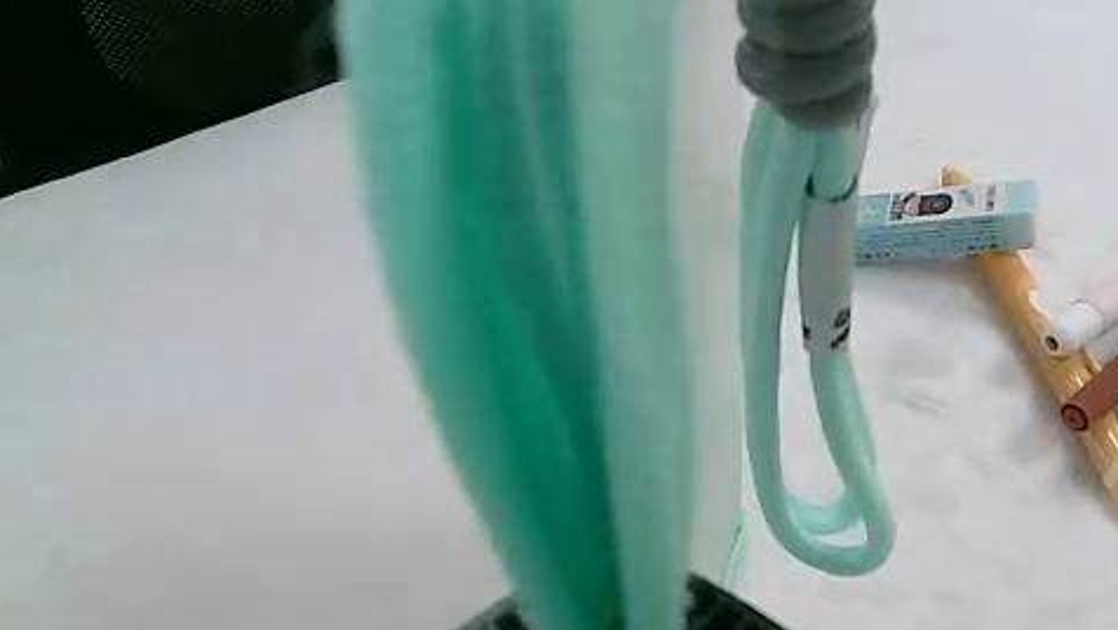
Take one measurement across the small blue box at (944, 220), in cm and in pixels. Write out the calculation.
True size ≈ 2.2 cm
Edge pixels: (941, 187), (949, 259)
Apparent size = √((949 − 941)² + (259 − 187)²) = 72 px
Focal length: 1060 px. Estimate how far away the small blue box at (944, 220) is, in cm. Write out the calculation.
Distance = focal length × true size / apparent size = 1060 × 2.2 / 72 = 32.4 cm
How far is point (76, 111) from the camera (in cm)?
64.1
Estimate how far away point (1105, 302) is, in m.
0.297
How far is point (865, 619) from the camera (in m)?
0.255
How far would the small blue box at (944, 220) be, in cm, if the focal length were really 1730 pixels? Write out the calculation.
Distance = focal length × true size / apparent size = 1730 × 2.2 / 72 = 52.9 cm
